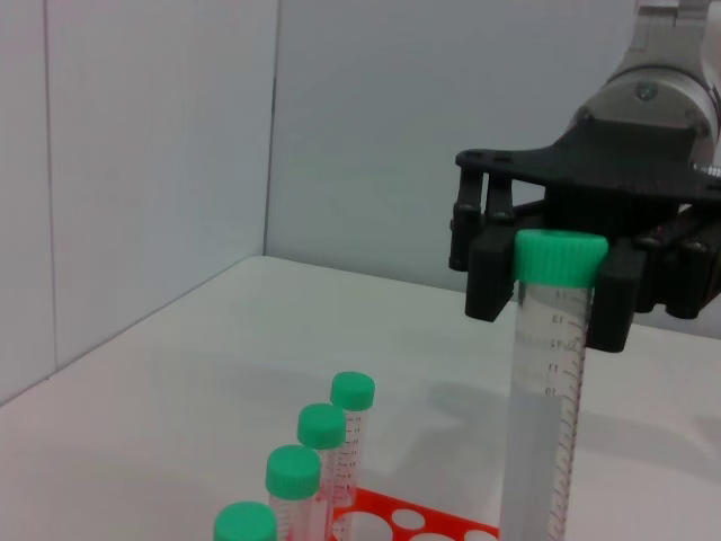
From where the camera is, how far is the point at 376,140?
0.82 m

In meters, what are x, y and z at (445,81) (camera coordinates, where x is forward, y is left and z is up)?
(0.785, -0.105, 0.219)

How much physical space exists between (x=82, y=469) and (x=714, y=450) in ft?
1.51

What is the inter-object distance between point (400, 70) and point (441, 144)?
9.7 cm

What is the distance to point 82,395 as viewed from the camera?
20.04 inches

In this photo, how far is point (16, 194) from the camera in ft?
1.50

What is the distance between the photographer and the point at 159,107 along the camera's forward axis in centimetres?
59.7

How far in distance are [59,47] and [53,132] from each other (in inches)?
2.22

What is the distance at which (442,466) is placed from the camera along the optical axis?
0.47 meters

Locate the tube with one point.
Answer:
(548,395)

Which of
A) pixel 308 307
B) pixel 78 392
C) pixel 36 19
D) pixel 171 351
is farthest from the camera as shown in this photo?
pixel 308 307

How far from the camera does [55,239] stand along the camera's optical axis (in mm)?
504

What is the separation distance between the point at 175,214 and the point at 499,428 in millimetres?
359

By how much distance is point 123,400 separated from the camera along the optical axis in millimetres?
507

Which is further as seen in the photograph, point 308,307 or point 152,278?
point 308,307

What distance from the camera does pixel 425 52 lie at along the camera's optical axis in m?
0.78

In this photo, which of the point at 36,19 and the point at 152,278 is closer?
the point at 36,19

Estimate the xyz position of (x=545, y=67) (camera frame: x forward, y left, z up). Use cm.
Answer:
(75.6, -21.1, 22.6)
